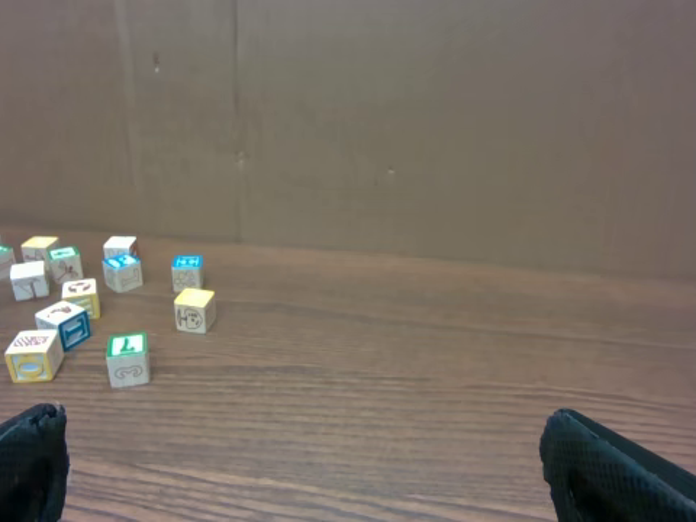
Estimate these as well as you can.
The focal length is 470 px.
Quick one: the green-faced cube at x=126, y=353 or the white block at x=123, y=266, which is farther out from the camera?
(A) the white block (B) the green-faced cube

A

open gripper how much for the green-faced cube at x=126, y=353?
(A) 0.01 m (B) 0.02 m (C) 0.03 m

C

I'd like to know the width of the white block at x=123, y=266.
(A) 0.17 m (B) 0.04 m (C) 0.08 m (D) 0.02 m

B

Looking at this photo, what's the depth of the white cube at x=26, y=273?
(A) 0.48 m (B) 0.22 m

A

